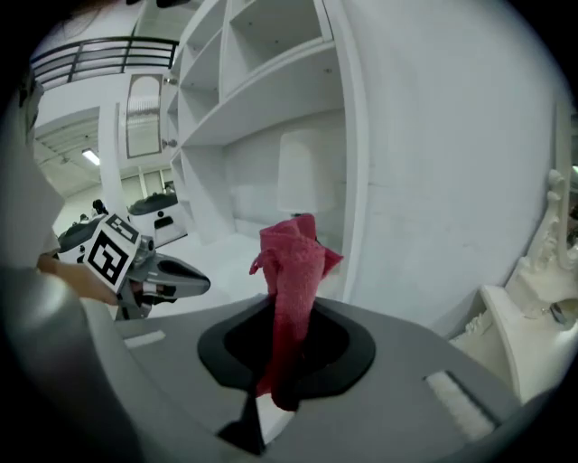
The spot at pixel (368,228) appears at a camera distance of 16 in.
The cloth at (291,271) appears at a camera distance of 3 in.
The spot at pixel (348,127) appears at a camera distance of 6 in.
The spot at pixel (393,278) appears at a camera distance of 16 in.
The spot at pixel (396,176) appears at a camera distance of 12 in.
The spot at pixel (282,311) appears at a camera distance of 3 in.
